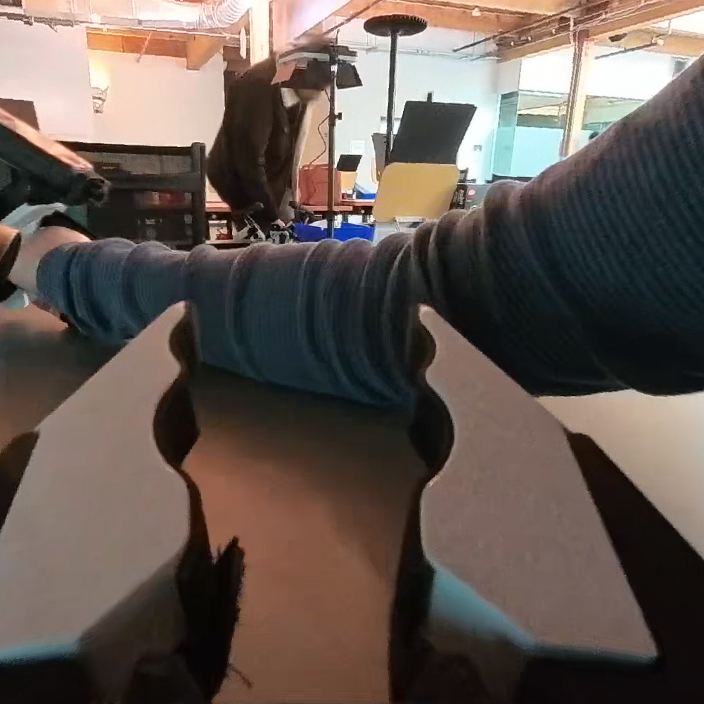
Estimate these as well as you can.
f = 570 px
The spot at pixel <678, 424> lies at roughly 12.2 inches from the camera.
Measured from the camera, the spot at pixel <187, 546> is 2.8 inches away.
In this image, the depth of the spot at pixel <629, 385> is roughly 10.8 inches.
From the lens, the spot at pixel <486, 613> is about 2.6 inches away.
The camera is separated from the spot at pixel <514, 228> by 10.8 inches.
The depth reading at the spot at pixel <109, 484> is 3.1 inches.
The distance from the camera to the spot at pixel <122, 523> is 2.9 inches.
